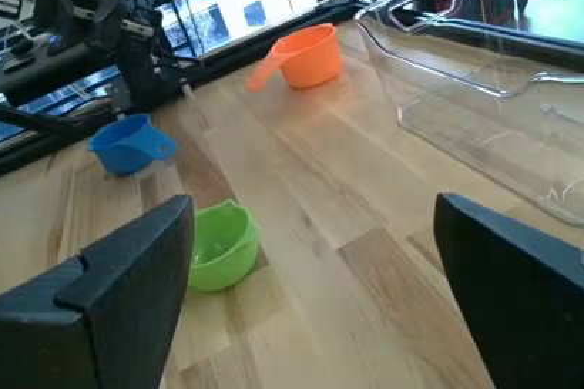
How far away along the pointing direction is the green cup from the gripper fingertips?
0.214 m
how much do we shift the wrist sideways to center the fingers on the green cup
left: 0.048 m
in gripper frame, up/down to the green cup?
down: 0.141 m
